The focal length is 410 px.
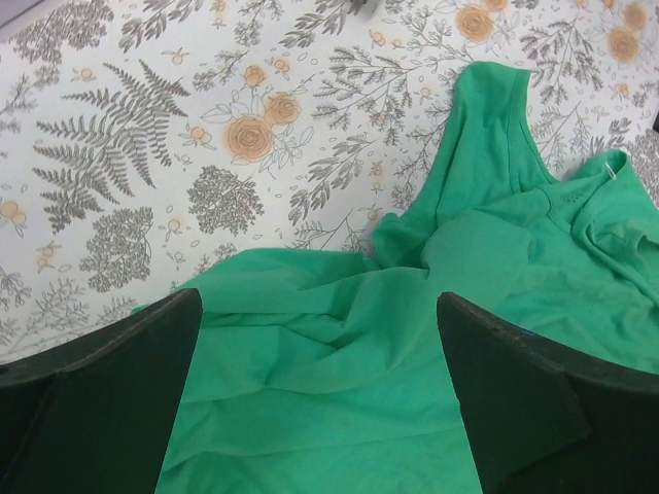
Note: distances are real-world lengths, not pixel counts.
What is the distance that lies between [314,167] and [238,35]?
135mm

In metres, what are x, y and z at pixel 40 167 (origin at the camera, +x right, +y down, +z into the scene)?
(-0.221, -0.066, 0.314)

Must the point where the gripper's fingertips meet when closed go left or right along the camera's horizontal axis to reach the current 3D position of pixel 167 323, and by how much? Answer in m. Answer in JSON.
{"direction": "left", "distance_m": 0.044}

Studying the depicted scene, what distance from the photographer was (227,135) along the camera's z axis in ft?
1.135

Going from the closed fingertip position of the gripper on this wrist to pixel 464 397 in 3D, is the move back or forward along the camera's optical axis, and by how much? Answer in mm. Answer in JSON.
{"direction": "back", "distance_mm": 29}

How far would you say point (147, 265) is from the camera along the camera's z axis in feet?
1.060

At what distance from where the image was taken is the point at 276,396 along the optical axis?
322 millimetres

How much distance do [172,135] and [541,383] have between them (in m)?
0.331

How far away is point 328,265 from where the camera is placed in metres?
0.347

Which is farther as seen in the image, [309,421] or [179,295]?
[309,421]

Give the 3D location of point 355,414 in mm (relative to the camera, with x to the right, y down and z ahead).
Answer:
(28, 135, 333)

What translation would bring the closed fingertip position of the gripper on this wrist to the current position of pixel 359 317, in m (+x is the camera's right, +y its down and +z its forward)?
(0.030, 0.032, 0.156)

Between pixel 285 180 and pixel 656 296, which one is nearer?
pixel 285 180

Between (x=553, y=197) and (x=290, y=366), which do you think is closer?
(x=290, y=366)

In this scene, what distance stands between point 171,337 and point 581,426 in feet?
0.345

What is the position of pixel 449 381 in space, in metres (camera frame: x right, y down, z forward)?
(0.112, 0.114, 0.351)

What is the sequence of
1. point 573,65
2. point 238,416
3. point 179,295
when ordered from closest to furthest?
point 179,295 → point 238,416 → point 573,65

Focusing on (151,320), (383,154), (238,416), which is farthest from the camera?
(383,154)

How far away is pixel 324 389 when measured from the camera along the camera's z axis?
30.8 cm

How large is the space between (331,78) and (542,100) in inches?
8.84

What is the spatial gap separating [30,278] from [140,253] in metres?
0.082

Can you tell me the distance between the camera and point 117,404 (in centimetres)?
9.1

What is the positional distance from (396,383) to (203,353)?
16.1cm

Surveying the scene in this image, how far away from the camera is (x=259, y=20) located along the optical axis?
362mm

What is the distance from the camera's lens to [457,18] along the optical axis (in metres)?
0.403

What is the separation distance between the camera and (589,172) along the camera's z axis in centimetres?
39.8

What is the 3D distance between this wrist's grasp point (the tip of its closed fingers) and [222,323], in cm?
18.6
